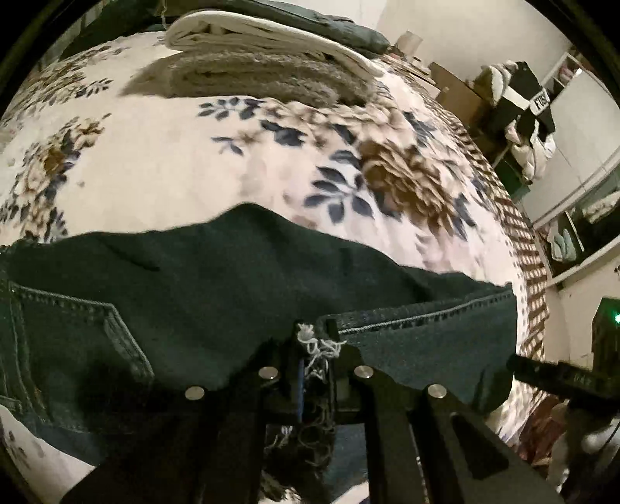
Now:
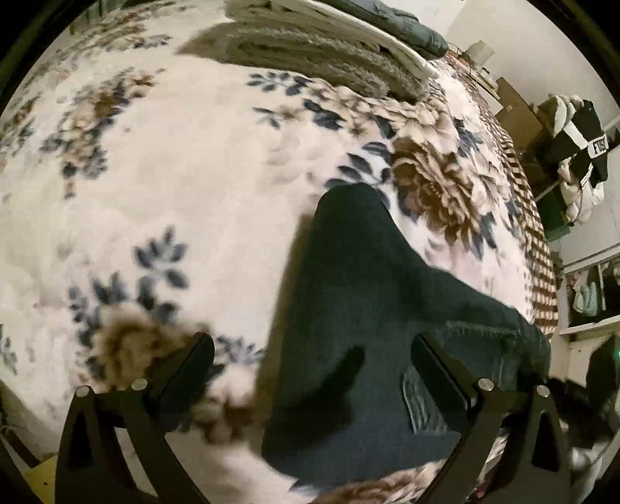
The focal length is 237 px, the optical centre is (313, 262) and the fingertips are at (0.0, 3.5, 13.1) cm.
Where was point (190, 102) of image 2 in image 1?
[142, 143]
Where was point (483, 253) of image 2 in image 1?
[466, 234]
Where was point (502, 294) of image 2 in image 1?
[492, 267]
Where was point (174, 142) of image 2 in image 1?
[134, 188]
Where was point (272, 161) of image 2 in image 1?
[243, 189]
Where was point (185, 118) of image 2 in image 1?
[140, 160]
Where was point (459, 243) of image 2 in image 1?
[443, 230]
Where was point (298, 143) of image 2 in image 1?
[265, 166]
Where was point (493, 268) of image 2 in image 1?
[478, 246]
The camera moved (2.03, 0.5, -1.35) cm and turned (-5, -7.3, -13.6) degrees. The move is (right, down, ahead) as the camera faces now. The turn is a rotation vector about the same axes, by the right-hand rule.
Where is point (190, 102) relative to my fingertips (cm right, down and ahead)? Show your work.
In image 1: (142, 143)
Lens distortion: too large to triangulate
Depth ~ 19.5 cm
Right of the camera ~ -13.9 cm
Down from the camera ~ -18.0 cm
Offset = (right, down, depth) - fingertips = (-13.9, -18.0, 19.5) - (0.0, 3.5, 13.1) = (-13.9, -21.5, 6.4) cm
Would closing now pinch that exact spot? no
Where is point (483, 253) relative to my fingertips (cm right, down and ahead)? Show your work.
In image 1: (466, 234)
Lens distortion: too large to triangulate
Depth ~ 23.8 cm
Right of the camera ~ 20.9 cm
Down from the camera ~ -1.1 cm
Offset = (right, down, depth) - fingertips = (20.9, -1.1, 23.8) - (0.0, 3.5, 13.1) = (20.9, -4.6, 10.7) cm
Would closing now pinch that exact spot? no
